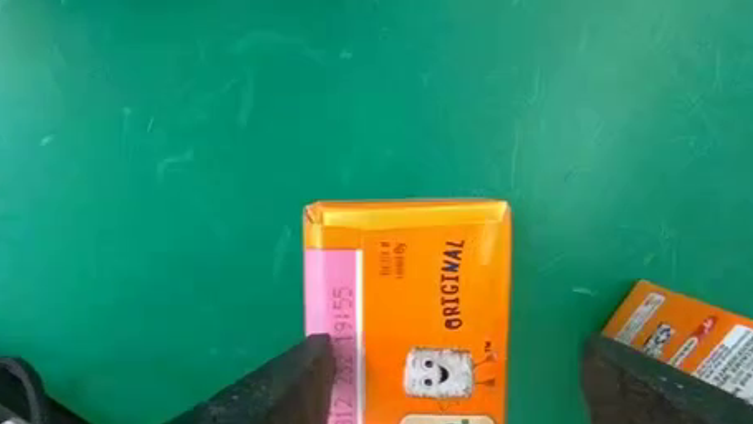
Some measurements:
left shift needed to align gripper with the upright orange cereal box seen at x=409, y=376? Answer yes or no.
yes
